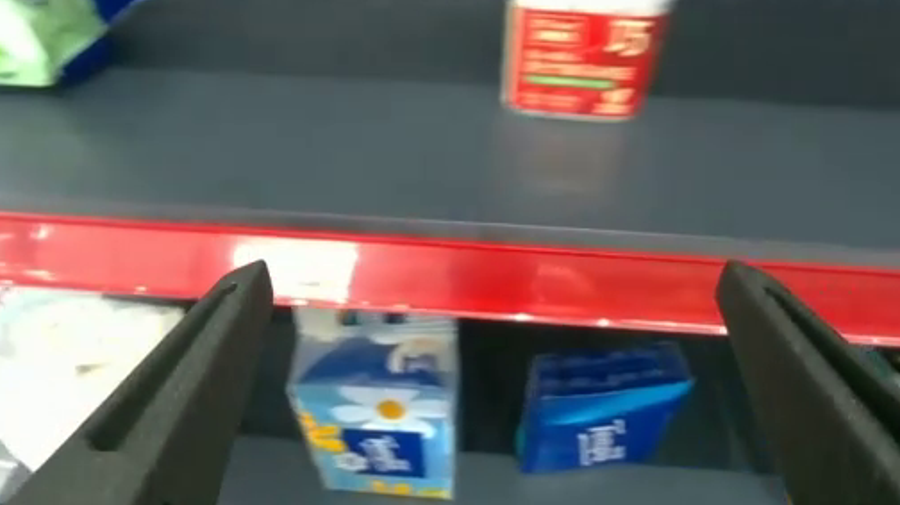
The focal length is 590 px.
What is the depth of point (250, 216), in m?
0.30
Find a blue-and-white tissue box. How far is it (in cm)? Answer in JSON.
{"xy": [383, 409], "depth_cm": 51.3}
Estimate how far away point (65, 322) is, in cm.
60.1
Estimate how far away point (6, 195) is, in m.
0.31
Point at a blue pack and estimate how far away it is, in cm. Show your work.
Location: (602, 409)
Opposite edges: (523, 415), (687, 398)
Apparent size = √((687 - 523)² + (415 - 398)²) = 165 px
Real size ≈ 16.0 cm
Distance = focal length · real size / apparent size = 590 · 16.0 / 165 = 57.2 cm
